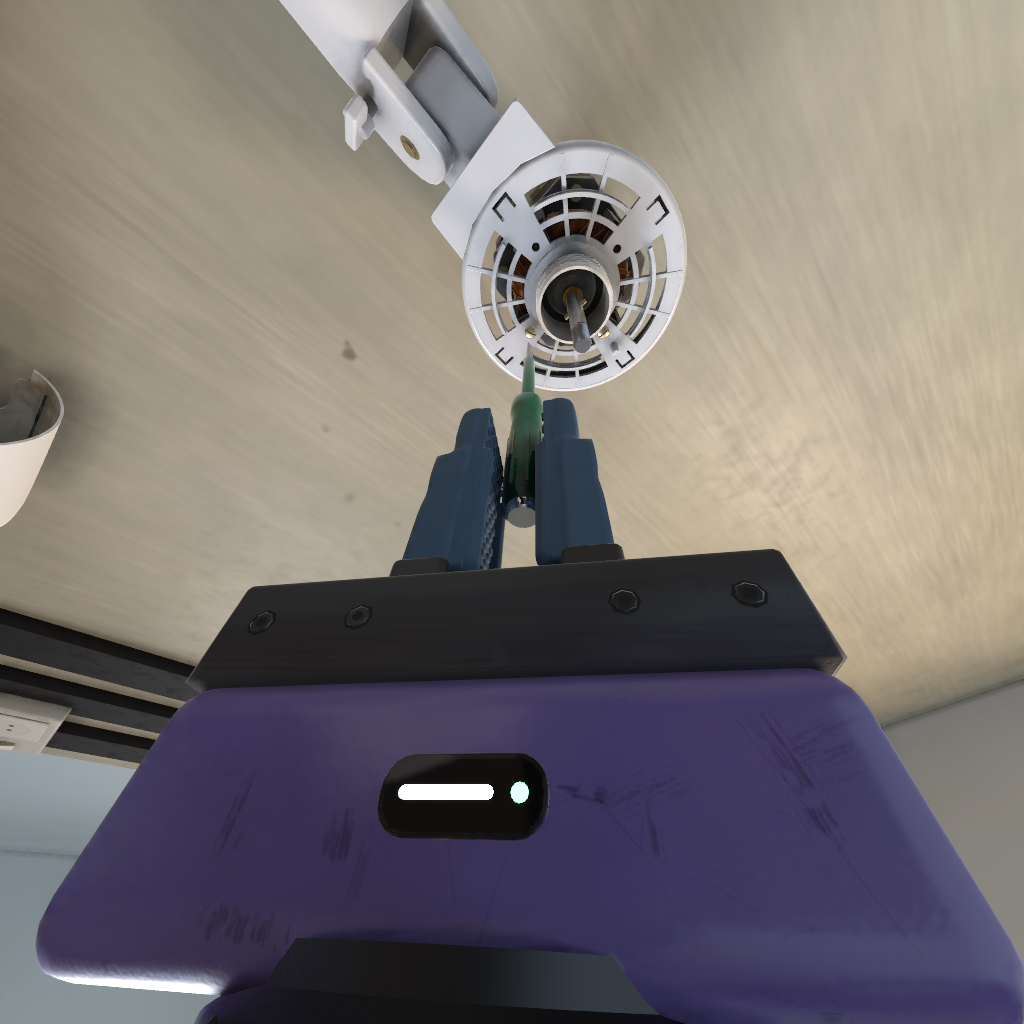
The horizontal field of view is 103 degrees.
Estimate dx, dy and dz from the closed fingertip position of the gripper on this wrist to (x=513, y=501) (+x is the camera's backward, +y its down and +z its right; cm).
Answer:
(2.1, 2.5, -0.3)

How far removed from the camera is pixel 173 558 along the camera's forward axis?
529 mm

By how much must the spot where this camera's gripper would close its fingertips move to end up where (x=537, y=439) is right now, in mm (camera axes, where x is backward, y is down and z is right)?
(-1, 1, 6)

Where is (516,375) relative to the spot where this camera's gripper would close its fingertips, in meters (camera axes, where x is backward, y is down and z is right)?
(-0.116, -0.062, -0.001)

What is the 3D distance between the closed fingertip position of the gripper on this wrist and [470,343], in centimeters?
27.6

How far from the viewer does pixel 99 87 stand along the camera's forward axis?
0.876 ft

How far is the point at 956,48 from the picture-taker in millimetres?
288

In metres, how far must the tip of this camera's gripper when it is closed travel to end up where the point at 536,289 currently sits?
0.12

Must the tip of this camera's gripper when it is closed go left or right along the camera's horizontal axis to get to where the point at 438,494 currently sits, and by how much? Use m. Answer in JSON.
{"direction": "left", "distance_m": 0.023}

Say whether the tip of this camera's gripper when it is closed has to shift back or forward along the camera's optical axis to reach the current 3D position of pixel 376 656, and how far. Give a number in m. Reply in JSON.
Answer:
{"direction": "back", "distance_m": 0.090}

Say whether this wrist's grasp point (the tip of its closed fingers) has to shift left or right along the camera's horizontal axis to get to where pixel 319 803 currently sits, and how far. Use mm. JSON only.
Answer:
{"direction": "left", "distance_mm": 26}

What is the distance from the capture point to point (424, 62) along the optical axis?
0.20 metres

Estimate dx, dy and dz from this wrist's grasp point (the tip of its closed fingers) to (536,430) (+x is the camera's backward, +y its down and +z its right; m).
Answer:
(-0.005, -0.004, 0.006)

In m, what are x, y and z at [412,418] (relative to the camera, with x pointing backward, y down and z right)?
(-0.432, -0.100, -0.107)

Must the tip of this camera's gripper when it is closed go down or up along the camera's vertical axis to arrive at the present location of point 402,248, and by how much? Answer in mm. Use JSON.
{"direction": "up", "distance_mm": 192}

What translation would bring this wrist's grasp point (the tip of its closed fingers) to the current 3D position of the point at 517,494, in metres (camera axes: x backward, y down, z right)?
(0.020, 0.022, -0.002)

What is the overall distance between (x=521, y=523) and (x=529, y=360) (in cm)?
10.8

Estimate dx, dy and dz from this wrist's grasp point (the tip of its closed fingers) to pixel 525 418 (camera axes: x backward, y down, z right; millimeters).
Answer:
(-10, -9, 2)
